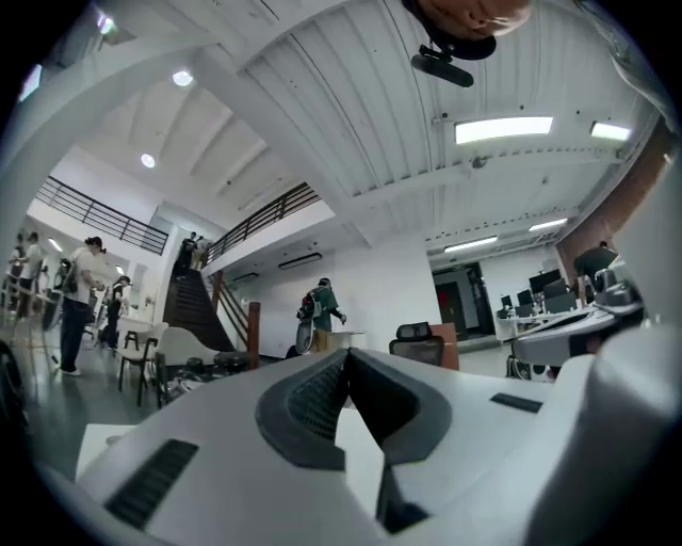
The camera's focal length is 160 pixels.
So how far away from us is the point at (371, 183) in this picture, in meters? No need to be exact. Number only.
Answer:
2.0
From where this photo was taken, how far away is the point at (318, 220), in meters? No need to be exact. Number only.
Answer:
2.4
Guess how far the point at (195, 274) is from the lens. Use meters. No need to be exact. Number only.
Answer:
4.1
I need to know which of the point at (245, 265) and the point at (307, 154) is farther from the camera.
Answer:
point at (245, 265)
